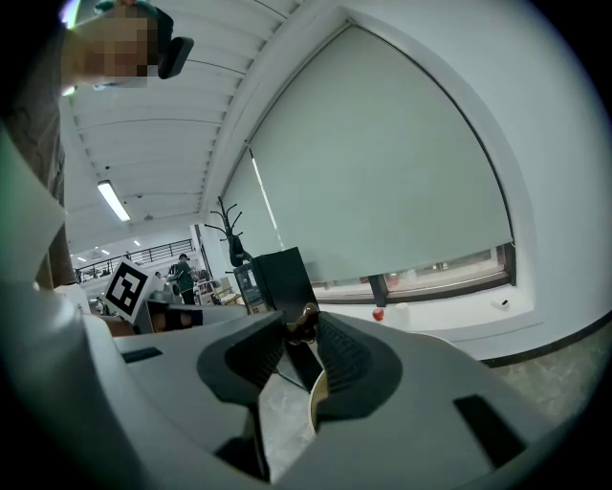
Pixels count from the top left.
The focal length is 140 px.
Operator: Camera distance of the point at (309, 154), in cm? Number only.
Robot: 106.8
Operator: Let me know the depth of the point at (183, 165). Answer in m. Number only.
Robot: 1.788
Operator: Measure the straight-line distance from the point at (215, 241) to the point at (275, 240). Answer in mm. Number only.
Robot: 2221
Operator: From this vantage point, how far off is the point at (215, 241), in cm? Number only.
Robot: 302.7
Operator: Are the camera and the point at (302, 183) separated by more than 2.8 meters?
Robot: Nope
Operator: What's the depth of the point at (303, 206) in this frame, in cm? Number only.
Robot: 123.6
